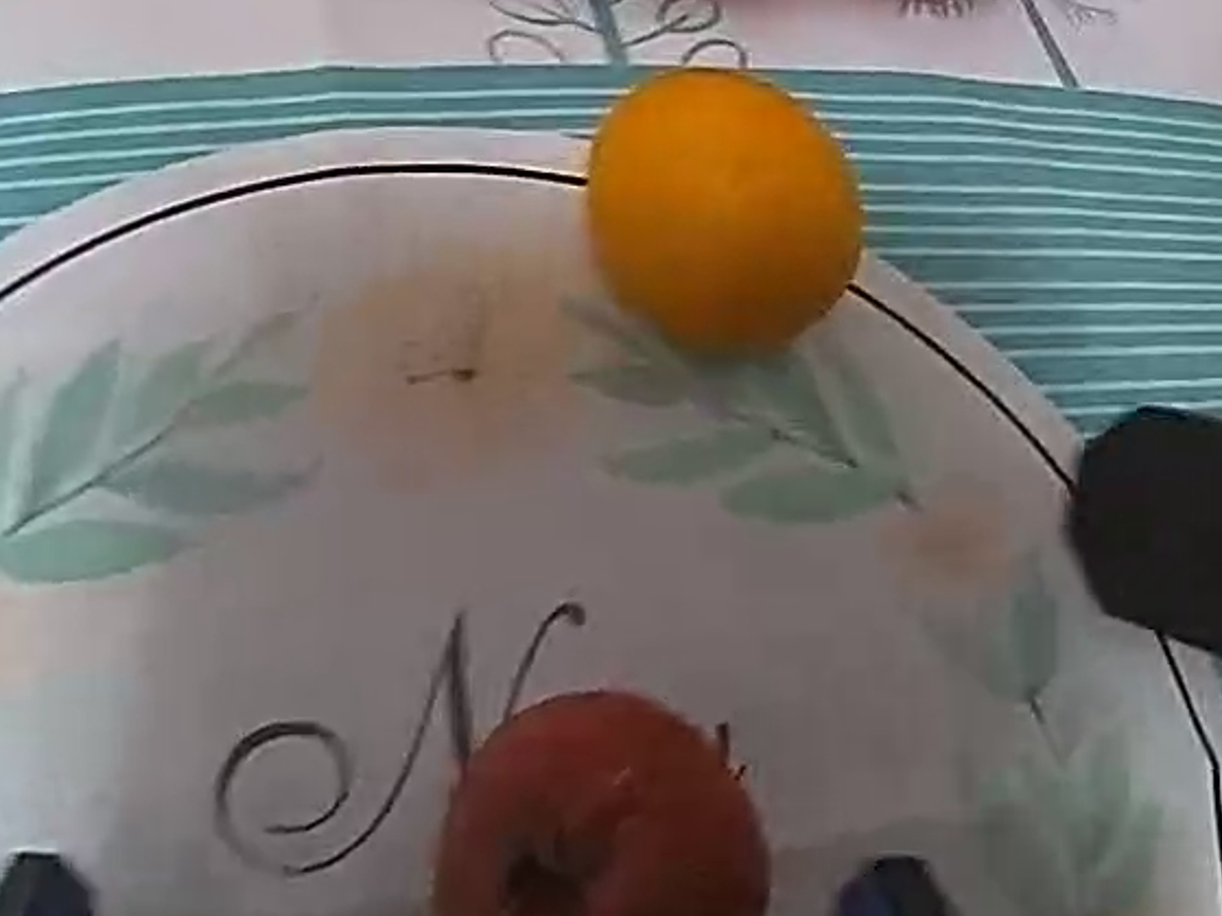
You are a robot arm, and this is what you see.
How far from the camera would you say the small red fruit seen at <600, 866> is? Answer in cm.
11.8 centimeters or so.

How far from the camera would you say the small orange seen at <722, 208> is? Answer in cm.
14.7 centimeters or so.

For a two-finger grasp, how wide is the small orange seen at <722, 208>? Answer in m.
Approximately 0.033 meters.

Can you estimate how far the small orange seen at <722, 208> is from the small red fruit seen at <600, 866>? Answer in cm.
roughly 7.5 centimeters

